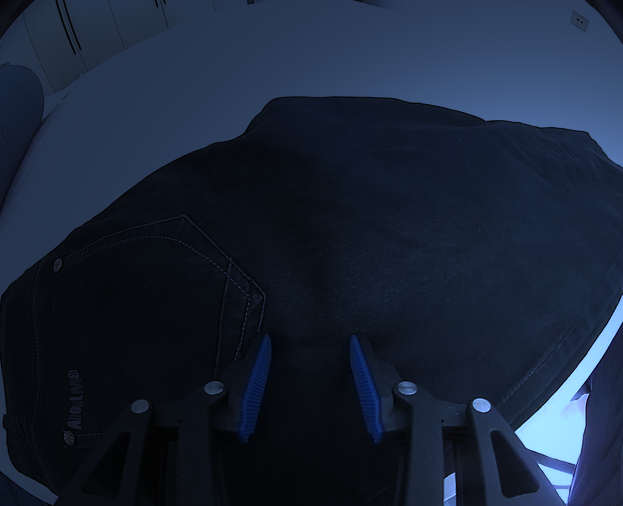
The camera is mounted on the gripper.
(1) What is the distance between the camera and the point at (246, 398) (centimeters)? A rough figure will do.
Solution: 7
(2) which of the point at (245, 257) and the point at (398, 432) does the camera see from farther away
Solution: point at (245, 257)
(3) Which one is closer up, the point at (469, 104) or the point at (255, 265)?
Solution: point at (255, 265)
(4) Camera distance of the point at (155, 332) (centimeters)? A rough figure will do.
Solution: 12
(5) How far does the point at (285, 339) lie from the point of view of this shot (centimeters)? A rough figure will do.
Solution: 12
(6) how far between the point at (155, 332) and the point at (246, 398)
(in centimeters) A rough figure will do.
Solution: 8
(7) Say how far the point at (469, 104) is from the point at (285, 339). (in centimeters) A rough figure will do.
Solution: 39
